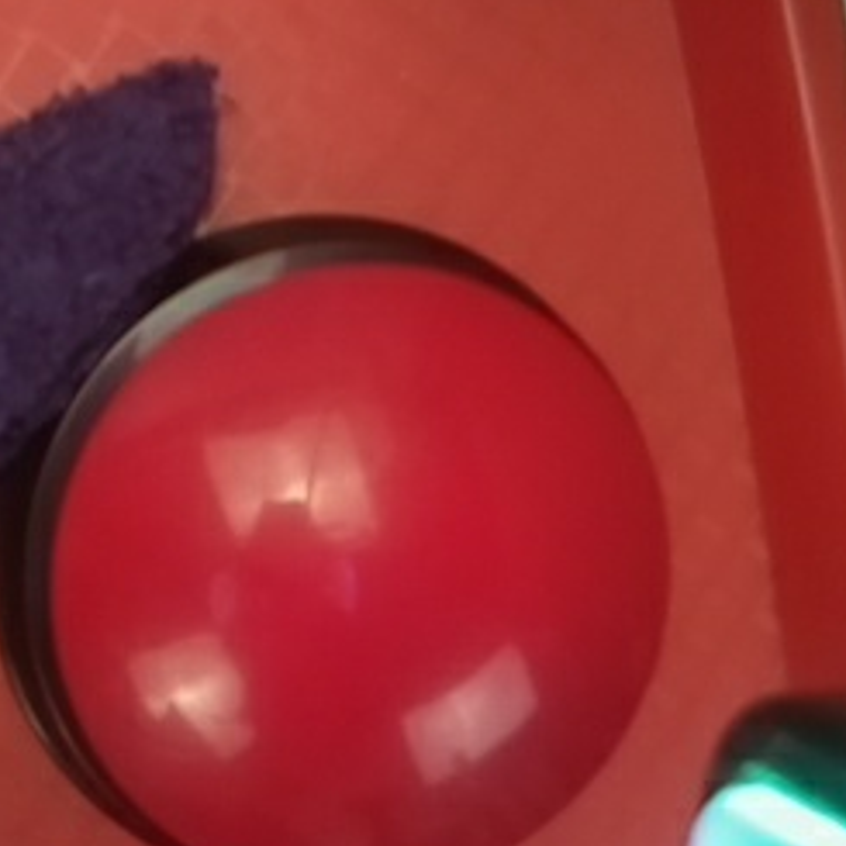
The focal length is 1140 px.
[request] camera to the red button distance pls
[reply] About 12.5 centimetres.
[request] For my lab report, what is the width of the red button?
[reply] It measures about 7.5 centimetres.
